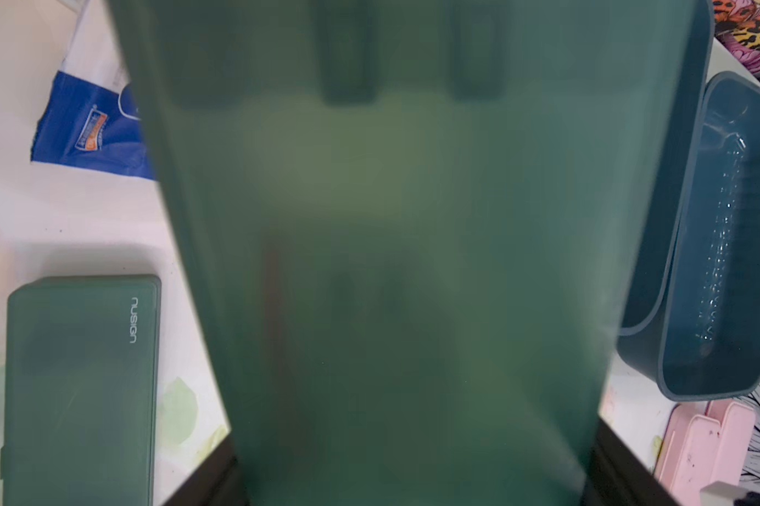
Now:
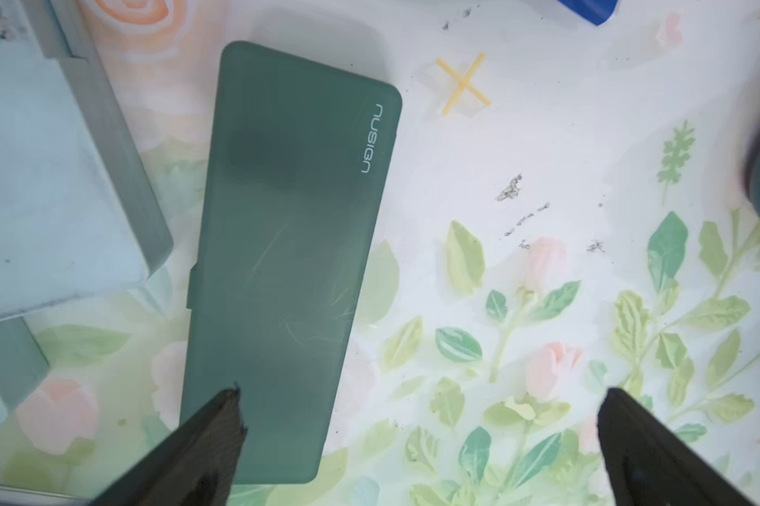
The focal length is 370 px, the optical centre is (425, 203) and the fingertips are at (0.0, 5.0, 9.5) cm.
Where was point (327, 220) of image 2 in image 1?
[111, 380]
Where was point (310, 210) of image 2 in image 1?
[95, 377]
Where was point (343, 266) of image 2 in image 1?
[131, 410]
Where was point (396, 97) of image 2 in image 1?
[155, 284]
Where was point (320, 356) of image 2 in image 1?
[125, 482]
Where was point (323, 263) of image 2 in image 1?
[113, 412]
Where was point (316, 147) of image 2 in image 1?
[91, 335]
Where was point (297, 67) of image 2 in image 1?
[68, 290]
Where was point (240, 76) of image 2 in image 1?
[25, 307]
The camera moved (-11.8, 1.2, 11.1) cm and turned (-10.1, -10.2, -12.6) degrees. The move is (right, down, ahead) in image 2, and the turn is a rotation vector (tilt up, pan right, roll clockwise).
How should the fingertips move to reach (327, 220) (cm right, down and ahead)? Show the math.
Same point in image 1: (111, 380)
Lens distortion: small
Without the rotation = (111, 380) rotated by (10.1, 10.2, 12.6) degrees = (203, 237)
Shift in x = 203 - 327 = -124 px
Pixels from centre = 203 - 425 = -222 px
Depth = (focal length * move right - pixels from centre * move ahead) / shift = (370 * (-11.8) - (-222) * 11.1) / (-124) = (-4366 - (-2464.2)) / (-124) = -1901.8 / (-124) = 15.3 cm
Right of the camera = (x - centre x) * depth / focal length = (327 - 425) * 15.3 / 370 = -4.1 cm
Down from the camera = (y - centre y) * depth / focal length = (220 - 203) * 15.3 / 370 = 0.7 cm
From the fingertips = (right, down, depth) - fingertips = (-4.1, 0.7, 15.3) - (0.0, 5.0, 9.5) = (-4.1, -4.3, 5.8) cm
If I closed now, would that point be between the fingertips? no
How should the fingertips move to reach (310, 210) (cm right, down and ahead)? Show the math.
Same point in image 1: (95, 377)
Lens distortion: small
Without the rotation = (95, 377) rotated by (10.1, 10.2, 12.6) degrees = (191, 231)
Shift in x = 191 - 310 = -119 px
Pixels from centre = 191 - 425 = -234 px
Depth = (focal length * move right - pixels from centre * move ahead) / shift = (370 * (-11.8) - (-234) * 11.1) / (-119) = (-4366 - (-2597.4)) / (-119) = -1768.6 / (-119) = 14.9 cm
Right of the camera = (x - centre x) * depth / focal length = (310 - 425) * 14.9 / 370 = -4.6 cm
Down from the camera = (y - centre y) * depth / focal length = (210 - 203) * 14.9 / 370 = 0.3 cm
From the fingertips = (right, down, depth) - fingertips = (-4.6, 0.3, 14.9) - (0.0, 5.0, 9.5) = (-4.6, -4.7, 5.4) cm
If I closed now, would that point be between the fingertips? no
